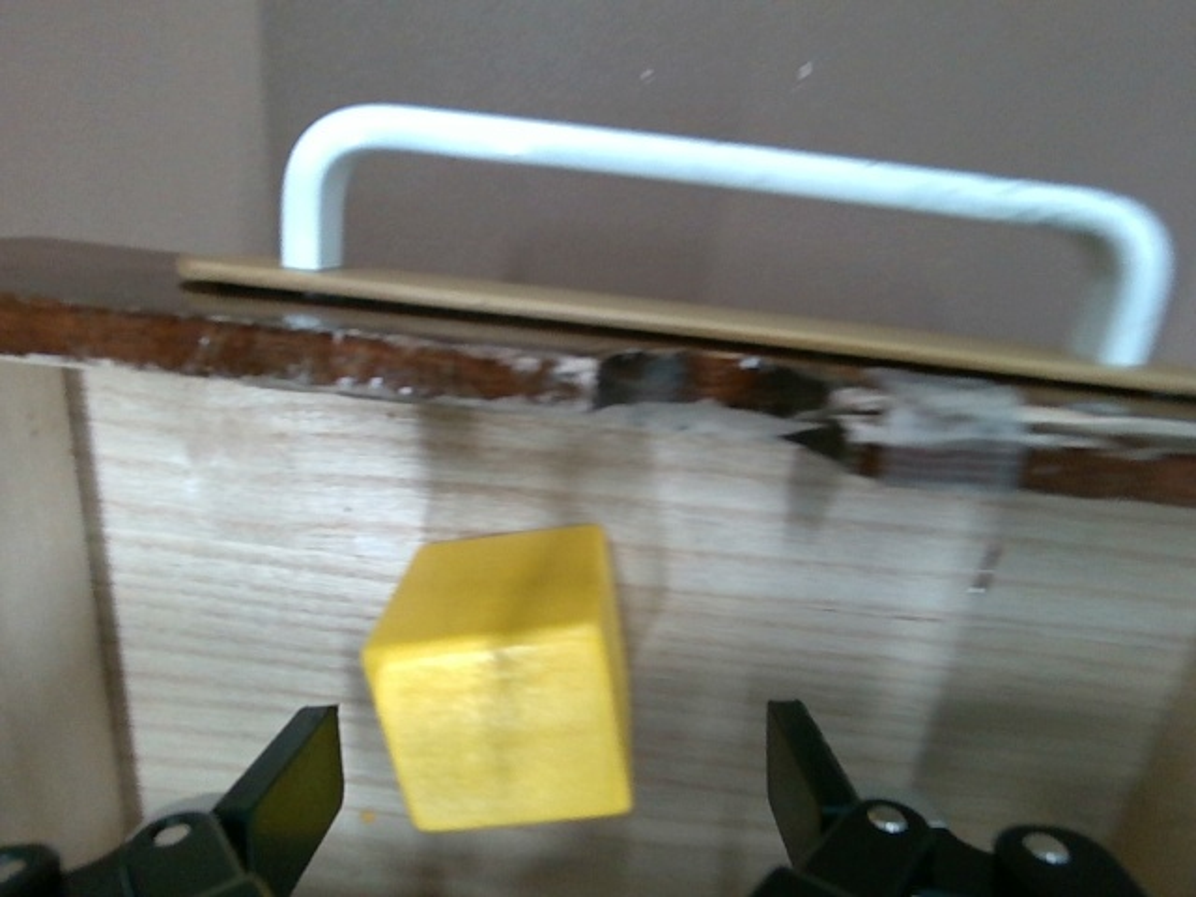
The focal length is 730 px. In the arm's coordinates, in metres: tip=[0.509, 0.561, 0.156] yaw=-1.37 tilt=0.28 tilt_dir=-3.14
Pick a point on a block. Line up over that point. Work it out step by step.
Block: pixel (501, 679)
Going straight down, the gripper lands at: (555, 714)
Gap right in the image ≈ -0.009 m
Gap up in the image ≈ 0.022 m
Image right, in the arm's axes = (cos(yaw), sin(yaw)) = (cos(-1.37), sin(-1.37)) = (0.199, -0.980)
Image up, in the arm's axes = (-sin(yaw), cos(yaw)) = (0.980, 0.199)
Move = gap right × image right + gap up × image up = -0.009 × (0.199, -0.980) + 0.022 × (0.980, 0.199) = (0.020, 0.013) m
Target = tip + move = (0.509, 0.561) + (0.020, 0.013) = (0.529, 0.574) m
Length of the move = √(0.020² + 0.013²) = 0.024 m
Already lined up (within 0.02 m)? 0.024 ≥ 0.02, so no
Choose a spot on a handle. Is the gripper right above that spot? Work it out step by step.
Handle: pixel (727, 169)
Going straight down, the gripper lands at: (555, 714)
Gap right in the image ≈ 0.035 m
Gap up in the image ≈ 0.115 m
Image right, in the arm's axes = (cos(yaw), sin(yaw)) = (cos(-1.37), sin(-1.37)) = (0.199, -0.980)
Image up, in the arm's axes = (-sin(yaw), cos(yaw)) = (0.980, 0.199)
Move = gap right × image right + gap up × image up = 0.035 × (0.199, -0.980) + 0.115 × (0.980, 0.199) = (0.120, -0.011) m
Target = tip + move = (0.509, 0.561) + (0.120, -0.011) = (0.629, 0.550) m
Length of the move = √(0.120² + (-0.011)²) = 0.121 m
Lined up (within 0.02 m)? 0.121 ≥ 0.02, so no
